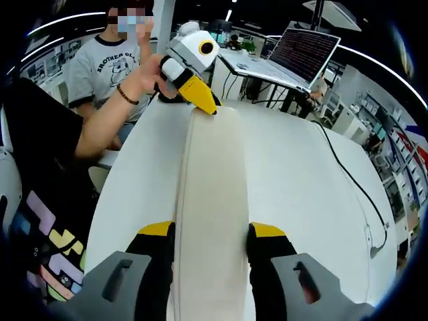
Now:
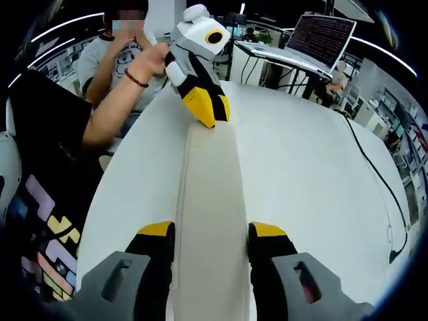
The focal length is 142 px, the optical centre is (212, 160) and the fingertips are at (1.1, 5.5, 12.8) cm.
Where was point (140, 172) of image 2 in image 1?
[139, 183]
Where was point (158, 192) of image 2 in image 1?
[156, 200]
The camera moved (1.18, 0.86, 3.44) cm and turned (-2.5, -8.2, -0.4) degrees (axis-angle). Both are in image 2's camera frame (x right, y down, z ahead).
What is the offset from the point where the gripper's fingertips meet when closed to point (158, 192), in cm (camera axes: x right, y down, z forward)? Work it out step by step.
Match in image 1: (156, 200)
Lens distortion: too large to triangulate
Estimated depth ~ 14.6 cm
Right of the camera ~ -5.9 cm
Down from the camera ~ 3.6 cm
From the fingertips = (right, down, depth) - fingertips = (-5.9, 3.6, 14.6) - (1.1, 5.5, 12.8) = (-7.0, -1.9, 1.8) cm
Between the fingers? no
